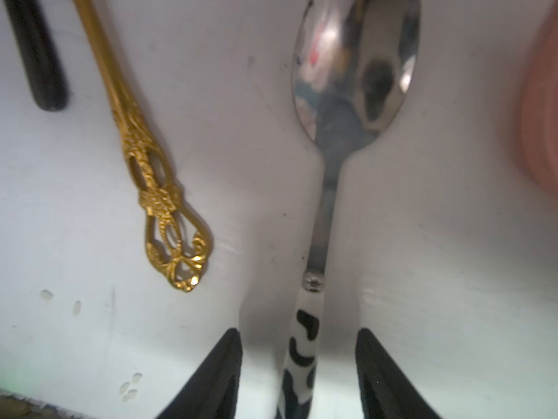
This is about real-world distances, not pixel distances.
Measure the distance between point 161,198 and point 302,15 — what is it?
7.7 centimetres

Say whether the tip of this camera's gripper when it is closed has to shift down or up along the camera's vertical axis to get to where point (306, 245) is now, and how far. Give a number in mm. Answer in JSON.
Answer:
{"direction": "up", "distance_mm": 36}

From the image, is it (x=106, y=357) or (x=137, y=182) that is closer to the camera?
(x=137, y=182)

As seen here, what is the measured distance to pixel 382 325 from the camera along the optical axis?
98 mm

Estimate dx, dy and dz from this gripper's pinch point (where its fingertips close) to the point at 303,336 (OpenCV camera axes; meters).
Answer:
(0.001, -0.005, -0.006)

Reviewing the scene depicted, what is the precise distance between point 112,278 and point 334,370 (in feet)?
0.335

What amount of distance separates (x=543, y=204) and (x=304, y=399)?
0.375 feet

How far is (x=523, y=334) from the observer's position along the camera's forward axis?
0.303ft

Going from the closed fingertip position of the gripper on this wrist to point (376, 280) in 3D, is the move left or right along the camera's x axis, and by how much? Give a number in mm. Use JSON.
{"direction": "right", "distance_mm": 32}

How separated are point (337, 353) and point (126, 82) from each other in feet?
0.422

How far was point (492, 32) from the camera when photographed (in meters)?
0.071

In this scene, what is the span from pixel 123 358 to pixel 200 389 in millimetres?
69

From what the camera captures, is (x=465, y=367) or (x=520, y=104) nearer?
(x=520, y=104)

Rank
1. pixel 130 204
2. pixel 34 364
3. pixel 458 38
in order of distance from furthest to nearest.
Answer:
pixel 34 364 → pixel 130 204 → pixel 458 38

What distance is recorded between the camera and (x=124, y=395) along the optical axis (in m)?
0.116

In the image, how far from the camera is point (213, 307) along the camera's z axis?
10.3 cm

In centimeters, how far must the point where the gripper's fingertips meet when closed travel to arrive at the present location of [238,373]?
2.6

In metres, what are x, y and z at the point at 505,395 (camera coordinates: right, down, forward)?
(0.103, 0.079, 0.099)

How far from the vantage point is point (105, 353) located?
4.41 inches

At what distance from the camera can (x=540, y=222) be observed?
81 millimetres

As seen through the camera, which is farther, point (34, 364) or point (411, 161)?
point (34, 364)

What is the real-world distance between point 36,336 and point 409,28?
7.31 inches

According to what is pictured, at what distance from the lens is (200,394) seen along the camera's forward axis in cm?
6.5

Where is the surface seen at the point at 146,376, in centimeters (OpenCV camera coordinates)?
(-6.0, 7.1, 11.3)

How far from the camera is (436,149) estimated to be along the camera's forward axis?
0.080m

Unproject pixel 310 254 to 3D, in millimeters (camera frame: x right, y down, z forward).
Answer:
(13, 17, 93)

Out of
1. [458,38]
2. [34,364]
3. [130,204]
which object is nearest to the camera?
[458,38]
